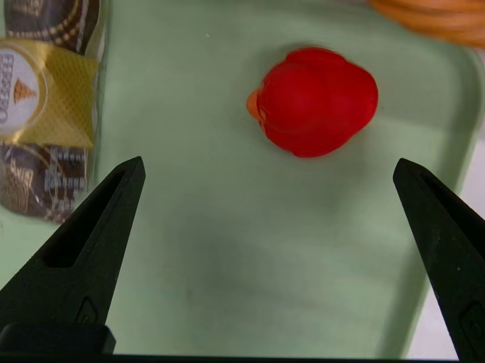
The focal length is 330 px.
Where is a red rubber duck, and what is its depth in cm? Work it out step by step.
Location: (316, 100)
Endpoints: (269, 139), (355, 64)
Apparent size = sqrt((355 - 269)^2 + (139 - 64)^2) = 114 px
Real size: about 4.6 cm
Distance from the camera = focal length * real size / apparent size = 330 * 4.6 / 114 = 13.3 cm
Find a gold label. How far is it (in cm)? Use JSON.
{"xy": [42, 111], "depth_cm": 13.7}
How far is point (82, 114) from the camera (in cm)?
15.1
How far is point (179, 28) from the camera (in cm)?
15.9
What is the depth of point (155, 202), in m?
0.170
